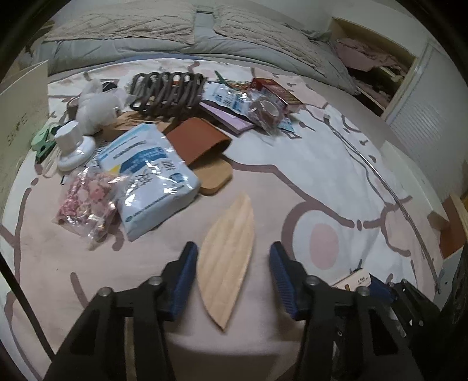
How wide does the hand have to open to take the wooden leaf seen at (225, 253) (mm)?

Somewhere near 32 millimeters.

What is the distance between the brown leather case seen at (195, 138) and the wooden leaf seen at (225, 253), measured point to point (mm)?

I get 100 millimeters.

